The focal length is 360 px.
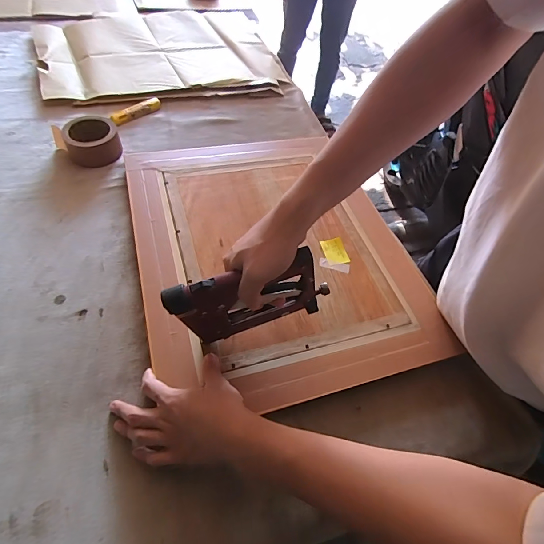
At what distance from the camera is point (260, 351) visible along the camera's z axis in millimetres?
474

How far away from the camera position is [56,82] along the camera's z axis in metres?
0.805

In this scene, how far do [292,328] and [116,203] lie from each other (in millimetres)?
387

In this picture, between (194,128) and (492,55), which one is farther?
(194,128)

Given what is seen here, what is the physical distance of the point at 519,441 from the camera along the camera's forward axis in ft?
1.542

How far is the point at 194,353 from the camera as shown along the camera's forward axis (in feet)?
1.495

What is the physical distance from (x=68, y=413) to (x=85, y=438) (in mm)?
38

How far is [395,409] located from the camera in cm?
46.0

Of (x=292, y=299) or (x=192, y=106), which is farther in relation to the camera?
(x=192, y=106)

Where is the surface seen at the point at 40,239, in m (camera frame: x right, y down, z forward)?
(-0.368, -0.051, 0.564)

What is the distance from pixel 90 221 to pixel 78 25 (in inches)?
30.26

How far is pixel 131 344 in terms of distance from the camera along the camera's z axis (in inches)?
18.80

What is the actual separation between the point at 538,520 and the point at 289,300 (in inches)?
11.45

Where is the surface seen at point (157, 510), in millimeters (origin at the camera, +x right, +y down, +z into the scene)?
(-119, 247, 369)

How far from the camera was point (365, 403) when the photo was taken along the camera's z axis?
46.2 centimetres

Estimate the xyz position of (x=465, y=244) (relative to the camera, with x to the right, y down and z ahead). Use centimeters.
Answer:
(21.7, -3.1, 39.9)

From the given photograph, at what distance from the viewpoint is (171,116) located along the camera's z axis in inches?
31.56

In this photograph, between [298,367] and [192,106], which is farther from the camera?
[192,106]

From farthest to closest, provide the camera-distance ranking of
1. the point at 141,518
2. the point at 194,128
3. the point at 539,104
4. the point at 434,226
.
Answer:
the point at 434,226 > the point at 194,128 > the point at 141,518 > the point at 539,104

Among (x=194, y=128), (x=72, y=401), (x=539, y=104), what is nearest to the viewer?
(x=539, y=104)

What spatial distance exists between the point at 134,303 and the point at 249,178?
320mm

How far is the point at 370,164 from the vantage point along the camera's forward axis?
34.4cm

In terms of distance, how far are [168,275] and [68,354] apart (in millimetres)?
163
